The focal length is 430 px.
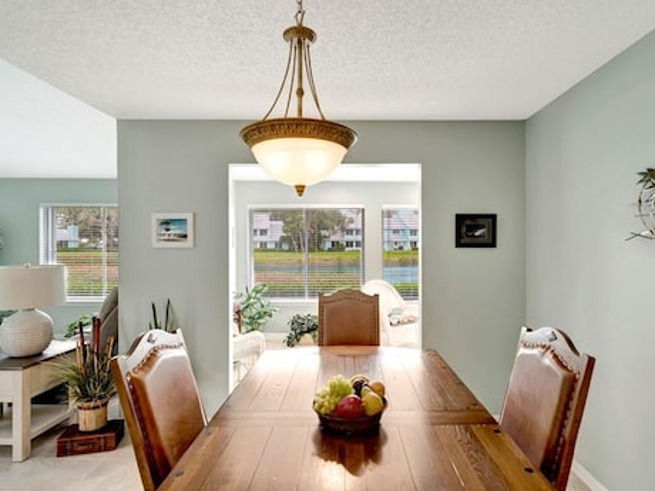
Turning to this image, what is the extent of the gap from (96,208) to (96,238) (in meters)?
0.47

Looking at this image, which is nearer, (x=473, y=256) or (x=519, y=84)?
(x=519, y=84)

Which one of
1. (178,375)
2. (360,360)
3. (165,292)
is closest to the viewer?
(178,375)

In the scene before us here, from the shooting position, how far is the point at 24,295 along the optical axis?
3.10m

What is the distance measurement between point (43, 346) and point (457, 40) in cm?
345

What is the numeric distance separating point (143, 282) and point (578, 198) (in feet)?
10.9

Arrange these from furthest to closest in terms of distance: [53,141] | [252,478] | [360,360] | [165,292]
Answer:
1. [53,141]
2. [165,292]
3. [360,360]
4. [252,478]

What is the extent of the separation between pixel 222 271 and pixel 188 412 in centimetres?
193

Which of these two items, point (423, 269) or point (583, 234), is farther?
point (423, 269)

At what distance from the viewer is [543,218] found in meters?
3.23

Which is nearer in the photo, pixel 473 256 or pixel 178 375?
pixel 178 375

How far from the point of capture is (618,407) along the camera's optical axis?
2.33 metres

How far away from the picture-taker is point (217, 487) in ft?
3.91

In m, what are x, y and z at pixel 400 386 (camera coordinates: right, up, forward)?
(0.35, -0.66, 2.03)

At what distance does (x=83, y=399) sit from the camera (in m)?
3.21

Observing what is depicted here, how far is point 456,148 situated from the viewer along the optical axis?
11.7ft

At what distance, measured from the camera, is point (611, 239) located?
238 centimetres

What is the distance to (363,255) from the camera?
6.76 metres

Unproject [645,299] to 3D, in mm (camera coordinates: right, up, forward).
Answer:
(1605, -272, 2116)

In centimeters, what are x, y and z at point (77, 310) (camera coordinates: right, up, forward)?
(-378, -99, 677)

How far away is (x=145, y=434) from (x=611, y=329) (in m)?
2.40

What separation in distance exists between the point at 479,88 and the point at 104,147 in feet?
16.3

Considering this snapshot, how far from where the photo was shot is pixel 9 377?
3.00 m
